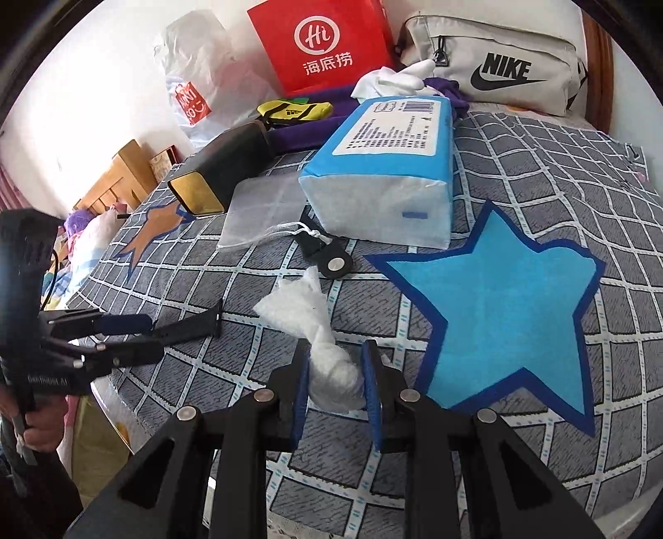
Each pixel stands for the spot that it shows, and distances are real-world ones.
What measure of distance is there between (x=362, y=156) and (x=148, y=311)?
0.23 m

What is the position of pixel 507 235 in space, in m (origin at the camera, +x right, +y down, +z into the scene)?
(0.114, -0.031, 0.141)

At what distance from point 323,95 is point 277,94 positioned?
0.399ft

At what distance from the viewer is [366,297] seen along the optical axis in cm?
14.5

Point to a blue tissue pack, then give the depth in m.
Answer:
(385, 166), 0.126 m

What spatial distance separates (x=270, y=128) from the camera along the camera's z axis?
301 millimetres

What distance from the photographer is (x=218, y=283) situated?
189 millimetres

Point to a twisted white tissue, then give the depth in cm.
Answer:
(327, 365), 10.4 cm

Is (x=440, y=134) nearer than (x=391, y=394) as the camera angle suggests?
No

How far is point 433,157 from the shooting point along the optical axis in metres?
0.12

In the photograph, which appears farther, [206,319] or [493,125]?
[493,125]

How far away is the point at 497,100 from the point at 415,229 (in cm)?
38.1

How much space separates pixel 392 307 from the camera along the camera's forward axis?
136 millimetres

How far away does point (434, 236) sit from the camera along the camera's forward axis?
14.6cm

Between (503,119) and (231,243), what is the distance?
0.38 meters

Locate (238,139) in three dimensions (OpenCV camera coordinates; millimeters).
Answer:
(-115, -167, 248)

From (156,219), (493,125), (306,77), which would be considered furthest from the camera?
(306,77)

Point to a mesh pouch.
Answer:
(261, 212)

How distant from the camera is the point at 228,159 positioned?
9.51 inches

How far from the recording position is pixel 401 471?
8.6cm
